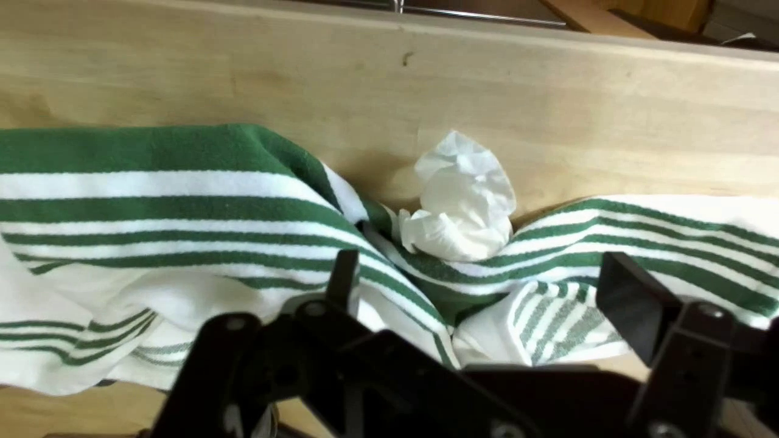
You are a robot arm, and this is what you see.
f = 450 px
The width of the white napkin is 4.7 centimeters.
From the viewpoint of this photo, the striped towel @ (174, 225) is 21.0 centimeters away.
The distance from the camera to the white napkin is 23.0 centimeters.
